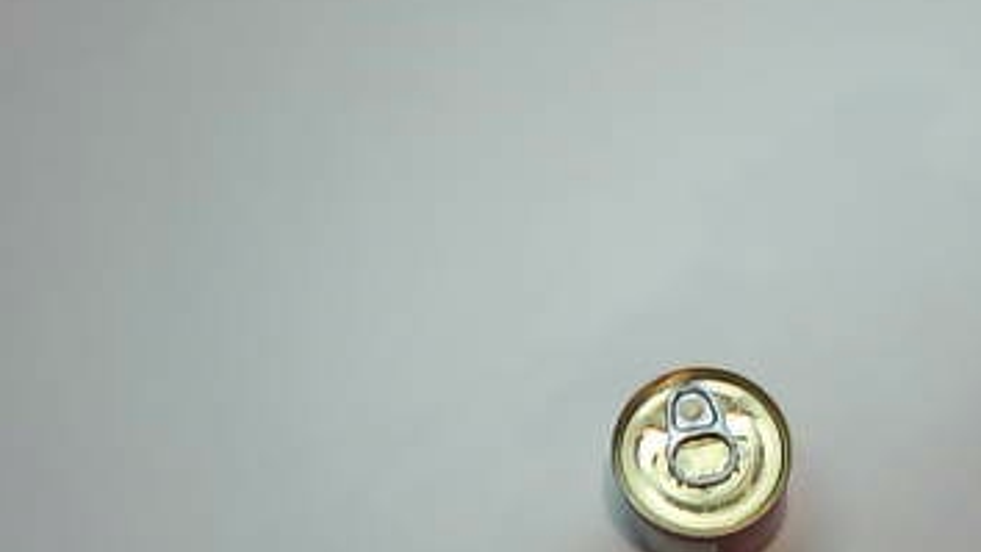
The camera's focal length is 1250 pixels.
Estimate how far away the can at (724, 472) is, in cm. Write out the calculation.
Actual span ≈ 4.8 cm
Opposite edges: (612, 456), (788, 482)
Span in the image = sqrt((788 - 612)^2 + (482 - 456)^2) = 178 px
Depth = focal length * actual span / span in the image = 1250 * 4.8 / 178 = 33.7 cm
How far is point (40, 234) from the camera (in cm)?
48.6
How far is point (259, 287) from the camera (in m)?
0.465
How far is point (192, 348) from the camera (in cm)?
45.3
